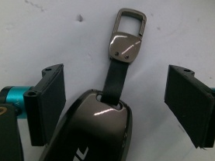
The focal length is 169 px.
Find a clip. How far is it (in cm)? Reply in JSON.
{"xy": [133, 22], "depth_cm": 12.6}
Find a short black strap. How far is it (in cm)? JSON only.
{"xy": [117, 80], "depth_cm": 10.8}
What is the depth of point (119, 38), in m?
0.116
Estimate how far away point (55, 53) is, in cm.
11.8
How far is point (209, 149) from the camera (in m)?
0.102
